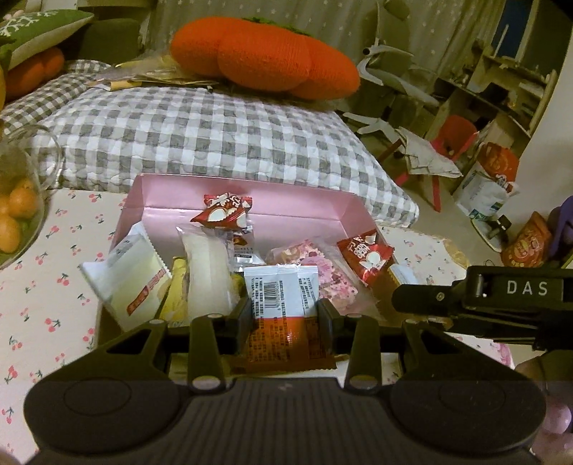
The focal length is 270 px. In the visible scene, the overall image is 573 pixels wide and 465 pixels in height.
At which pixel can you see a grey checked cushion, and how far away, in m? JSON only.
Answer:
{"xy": [215, 136], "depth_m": 0.293}

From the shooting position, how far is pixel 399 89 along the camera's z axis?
1.294 m

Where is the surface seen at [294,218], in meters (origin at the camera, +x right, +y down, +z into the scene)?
(0.013, -0.030, 0.322)

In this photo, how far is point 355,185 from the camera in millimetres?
345

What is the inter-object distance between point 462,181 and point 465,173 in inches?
2.95

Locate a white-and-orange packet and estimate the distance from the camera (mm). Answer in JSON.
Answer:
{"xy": [283, 308], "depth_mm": 152}

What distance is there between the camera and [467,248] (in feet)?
3.604

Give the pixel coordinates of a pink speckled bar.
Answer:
[315, 265]

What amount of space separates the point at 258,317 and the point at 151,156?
22.9 centimetres

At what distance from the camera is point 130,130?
0.839 ft

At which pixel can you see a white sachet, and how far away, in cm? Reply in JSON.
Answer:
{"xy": [125, 279], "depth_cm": 15.2}

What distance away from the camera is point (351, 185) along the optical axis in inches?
13.53

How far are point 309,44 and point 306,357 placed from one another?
1.449 ft

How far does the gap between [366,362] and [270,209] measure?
0.255 meters

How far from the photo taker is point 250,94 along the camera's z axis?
16.02 inches

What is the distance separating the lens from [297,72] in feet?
1.098

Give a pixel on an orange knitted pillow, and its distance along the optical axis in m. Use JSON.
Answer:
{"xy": [265, 57], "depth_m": 0.311}

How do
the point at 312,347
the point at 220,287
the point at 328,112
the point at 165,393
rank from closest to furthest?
the point at 165,393 < the point at 312,347 < the point at 220,287 < the point at 328,112

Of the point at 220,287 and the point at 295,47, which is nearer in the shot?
the point at 220,287

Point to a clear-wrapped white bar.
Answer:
(208,272)

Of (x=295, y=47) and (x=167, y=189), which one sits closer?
(x=167, y=189)

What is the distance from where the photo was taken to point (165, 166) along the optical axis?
0.895 ft

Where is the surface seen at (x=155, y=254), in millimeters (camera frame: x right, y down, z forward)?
(-102, 9, 195)
